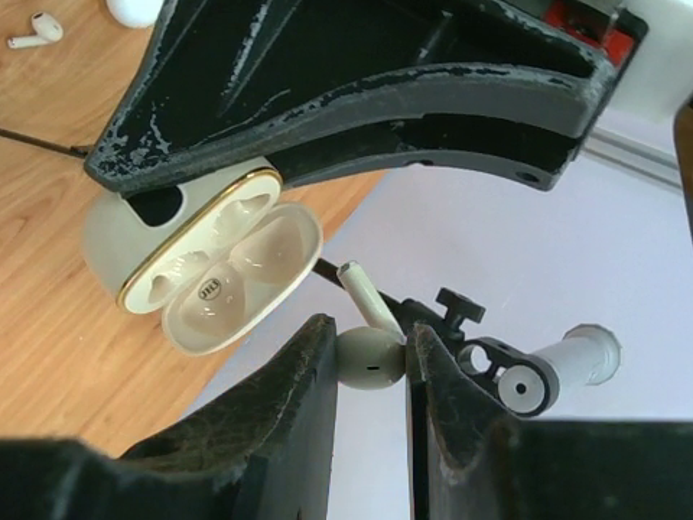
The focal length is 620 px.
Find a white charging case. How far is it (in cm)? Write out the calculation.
Location: (204, 254)
Opposite edges: (123, 307), (278, 173)
Apparent size = √((278 − 123)² + (307 − 173)²) = 205 px
Real size ≈ 5.1 cm
Distance = focal length × real size ÷ apparent size = 620 × 5.1 ÷ 205 = 15.4 cm
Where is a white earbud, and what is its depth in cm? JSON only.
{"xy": [46, 28], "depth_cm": 38.2}
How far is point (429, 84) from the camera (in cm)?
13.2
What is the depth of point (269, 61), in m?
0.147
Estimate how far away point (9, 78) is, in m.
0.385
